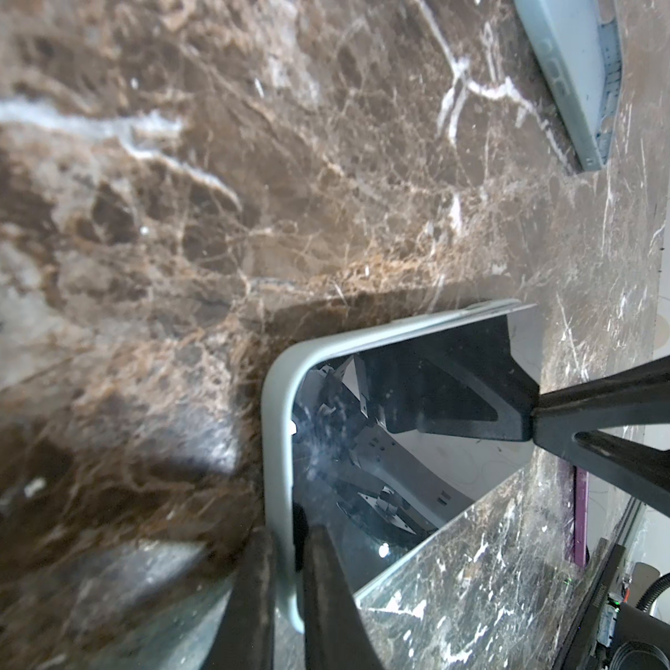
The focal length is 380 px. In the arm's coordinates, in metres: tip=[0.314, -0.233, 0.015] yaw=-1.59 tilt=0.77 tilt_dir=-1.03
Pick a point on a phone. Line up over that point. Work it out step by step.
Phone: at (395, 408)
Going straight down, the gripper lands at: (265, 535)
Gap right in the image: about 0.040 m
Gap up in the image: about 0.027 m
Image right, in the arm's axes = (cos(yaw), sin(yaw)) = (cos(-1.59), sin(-1.59)) = (-0.019, -1.000)
Image up, in the arm's axes = (-sin(yaw), cos(yaw)) = (1.000, -0.019)
Move = gap right * image right + gap up * image up = 0.040 * (-0.019, -1.000) + 0.027 * (1.000, -0.019) = (0.026, -0.041) m
New position = tip + move = (0.314, -0.233) + (0.026, -0.041) = (0.340, -0.274) m
Length of the move = sqrt(0.026^2 + (-0.041)^2) = 0.049 m
Lined up before moving (within 0.02 m)? 0.049 >= 0.02, so no
